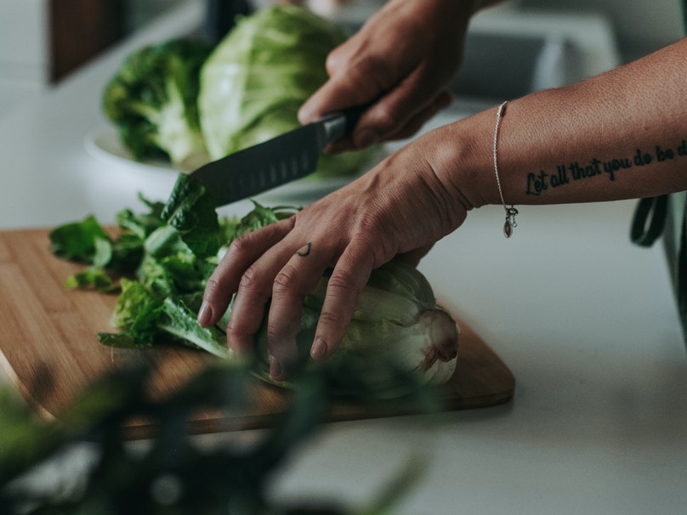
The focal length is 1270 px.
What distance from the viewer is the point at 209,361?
0.88 m

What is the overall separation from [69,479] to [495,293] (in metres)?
0.49

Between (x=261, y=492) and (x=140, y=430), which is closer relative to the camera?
(x=261, y=492)

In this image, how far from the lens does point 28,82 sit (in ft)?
8.55

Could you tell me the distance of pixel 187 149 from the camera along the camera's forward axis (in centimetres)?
136

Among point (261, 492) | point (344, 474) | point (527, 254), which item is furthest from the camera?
point (527, 254)

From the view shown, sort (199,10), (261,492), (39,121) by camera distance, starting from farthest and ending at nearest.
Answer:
(199,10), (39,121), (261,492)

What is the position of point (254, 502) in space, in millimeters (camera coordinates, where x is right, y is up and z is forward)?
(-26, -73, 382)

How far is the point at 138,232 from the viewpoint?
102 centimetres

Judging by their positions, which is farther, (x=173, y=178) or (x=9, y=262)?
(x=173, y=178)

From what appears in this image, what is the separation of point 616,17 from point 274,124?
129 centimetres

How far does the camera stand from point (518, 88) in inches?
79.9

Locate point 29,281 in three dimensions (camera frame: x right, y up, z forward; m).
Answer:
(-0.24, -0.02, 1.00)

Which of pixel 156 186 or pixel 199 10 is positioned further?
pixel 199 10

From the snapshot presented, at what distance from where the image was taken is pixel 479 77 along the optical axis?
6.61ft

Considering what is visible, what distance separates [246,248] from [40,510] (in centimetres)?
44

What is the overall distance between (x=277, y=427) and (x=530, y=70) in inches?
66.9

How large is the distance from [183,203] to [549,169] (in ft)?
0.85

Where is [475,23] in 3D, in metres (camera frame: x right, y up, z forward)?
(0.21, 0.38, 2.05)

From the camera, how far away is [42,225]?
1186 millimetres

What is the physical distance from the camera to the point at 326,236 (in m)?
0.82

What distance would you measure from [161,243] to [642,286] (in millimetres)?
421

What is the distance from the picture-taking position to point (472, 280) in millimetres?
1091
